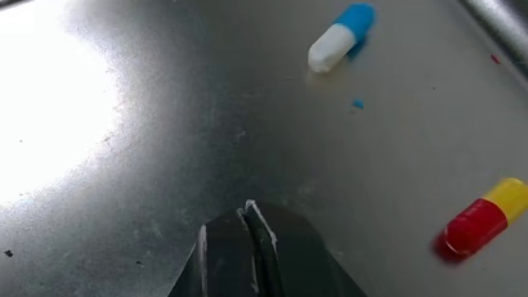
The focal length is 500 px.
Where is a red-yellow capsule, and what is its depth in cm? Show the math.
Pixel: (491, 212)
Edges: (448, 249), (526, 185)
Apparent size = sqrt((526 - 448)^2 + (249 - 185)^2) = 101 px
True size: about 2.1 cm
Distance = focal length * true size / apparent size = 500 * 2.1 / 101 = 10.4 cm
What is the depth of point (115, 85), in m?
0.124
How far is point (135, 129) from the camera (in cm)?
11.7
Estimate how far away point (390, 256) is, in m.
0.100
